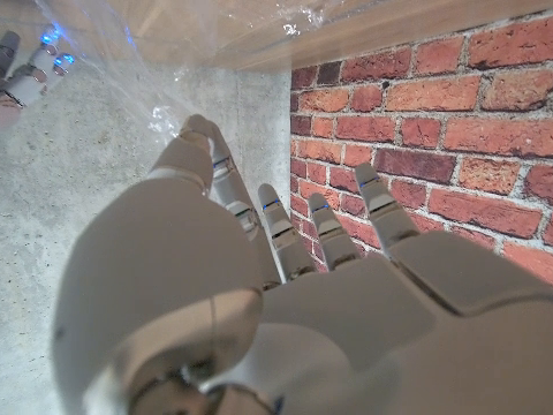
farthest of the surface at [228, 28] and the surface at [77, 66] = the surface at [77, 66]
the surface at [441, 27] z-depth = 48.7 centimeters
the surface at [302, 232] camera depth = 101.2 centimeters
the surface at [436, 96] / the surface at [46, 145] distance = 91.1 centimeters
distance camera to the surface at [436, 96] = 56.0 centimeters
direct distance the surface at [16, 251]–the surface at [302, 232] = 85.5 centimeters
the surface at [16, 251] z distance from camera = 62.7 centimeters
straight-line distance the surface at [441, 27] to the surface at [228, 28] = 38.8 centimeters
